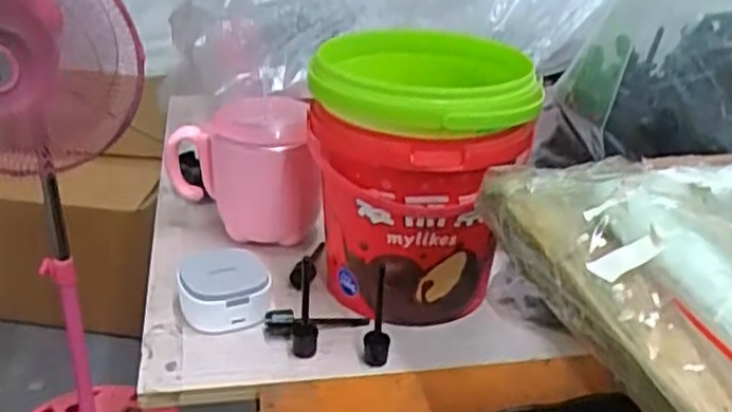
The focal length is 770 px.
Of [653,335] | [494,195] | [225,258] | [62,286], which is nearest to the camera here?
[653,335]

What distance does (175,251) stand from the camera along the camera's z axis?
526 millimetres

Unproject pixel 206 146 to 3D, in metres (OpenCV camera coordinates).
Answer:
(-0.112, -0.042, 0.544)

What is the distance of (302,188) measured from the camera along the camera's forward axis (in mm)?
551

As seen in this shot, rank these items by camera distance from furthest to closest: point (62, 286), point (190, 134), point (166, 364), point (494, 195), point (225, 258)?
point (62, 286) > point (190, 134) > point (225, 258) > point (166, 364) > point (494, 195)

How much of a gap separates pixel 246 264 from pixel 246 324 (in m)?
0.039

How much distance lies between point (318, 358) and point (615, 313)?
0.231 m

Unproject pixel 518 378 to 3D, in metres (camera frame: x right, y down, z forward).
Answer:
(0.086, 0.097, 0.434)

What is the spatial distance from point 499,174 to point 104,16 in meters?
0.776

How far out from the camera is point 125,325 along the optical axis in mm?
1637

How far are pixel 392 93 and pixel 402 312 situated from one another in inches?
5.55

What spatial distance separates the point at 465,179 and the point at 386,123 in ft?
0.183

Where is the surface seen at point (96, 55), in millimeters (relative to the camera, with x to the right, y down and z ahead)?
(-389, -218, 1114)

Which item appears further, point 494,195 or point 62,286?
point 62,286

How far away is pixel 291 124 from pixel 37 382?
1.272 meters

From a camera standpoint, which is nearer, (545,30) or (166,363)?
(166,363)

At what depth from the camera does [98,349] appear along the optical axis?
1.672 metres

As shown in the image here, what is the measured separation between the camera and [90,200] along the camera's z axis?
1.669 m

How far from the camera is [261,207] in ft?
1.898

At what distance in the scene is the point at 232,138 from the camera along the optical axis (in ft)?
1.662

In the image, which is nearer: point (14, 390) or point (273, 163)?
point (273, 163)

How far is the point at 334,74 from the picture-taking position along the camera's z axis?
424 mm

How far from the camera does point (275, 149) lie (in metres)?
0.503
